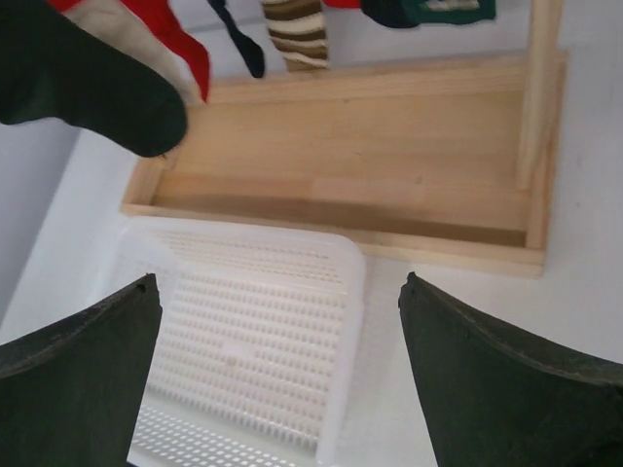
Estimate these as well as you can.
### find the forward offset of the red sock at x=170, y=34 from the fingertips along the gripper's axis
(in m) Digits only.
0.340

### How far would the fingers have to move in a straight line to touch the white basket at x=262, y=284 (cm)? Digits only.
40.9

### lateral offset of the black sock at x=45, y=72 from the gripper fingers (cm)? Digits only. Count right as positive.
-17.5

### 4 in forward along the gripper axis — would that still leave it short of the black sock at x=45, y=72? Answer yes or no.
yes

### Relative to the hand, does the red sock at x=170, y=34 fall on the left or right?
left

